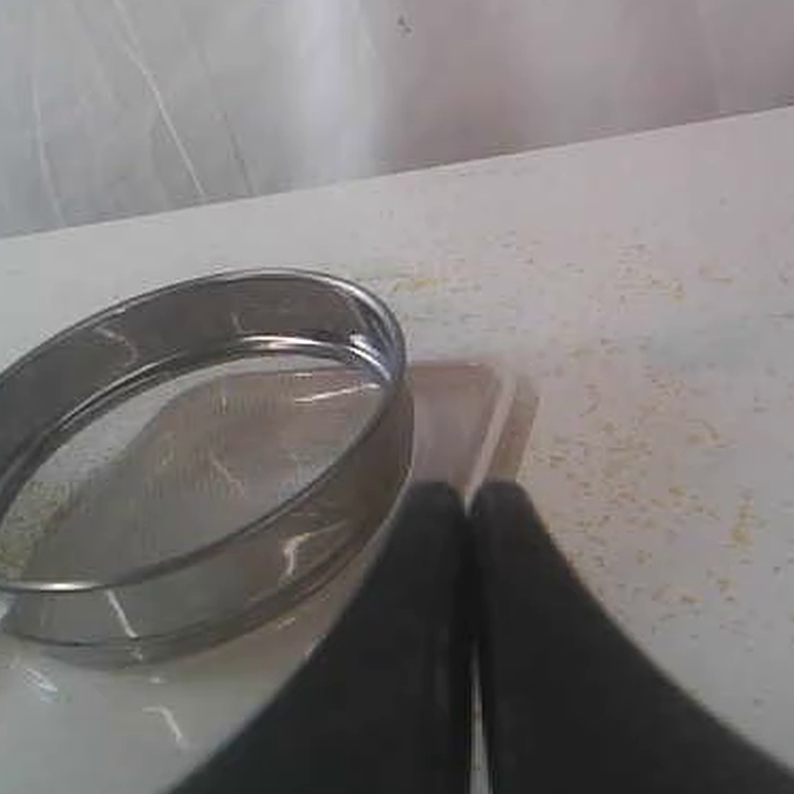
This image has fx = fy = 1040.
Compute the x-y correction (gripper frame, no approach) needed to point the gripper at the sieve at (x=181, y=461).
left 12.4 centimetres, down 18.0 centimetres
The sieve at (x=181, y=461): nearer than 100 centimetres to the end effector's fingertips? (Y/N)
Y
